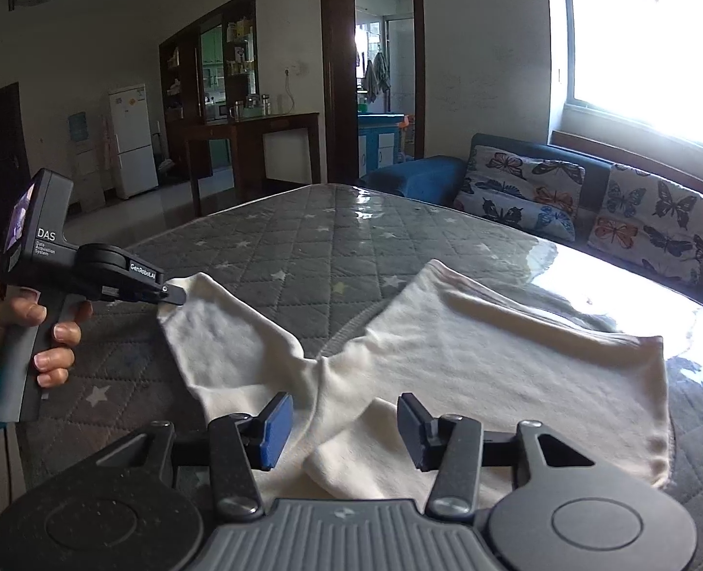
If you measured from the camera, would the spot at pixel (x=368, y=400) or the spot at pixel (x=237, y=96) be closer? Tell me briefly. The nearer one is the spot at pixel (x=368, y=400).
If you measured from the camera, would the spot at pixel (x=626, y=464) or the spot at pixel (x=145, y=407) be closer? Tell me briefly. The nearer one is the spot at pixel (x=626, y=464).
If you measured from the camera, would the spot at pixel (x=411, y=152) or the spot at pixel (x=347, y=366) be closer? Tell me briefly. The nearer one is the spot at pixel (x=347, y=366).
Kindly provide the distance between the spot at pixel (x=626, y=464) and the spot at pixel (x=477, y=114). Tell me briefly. roughly 207.8 cm
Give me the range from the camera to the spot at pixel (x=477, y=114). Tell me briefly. Estimated at 183.9 cm.
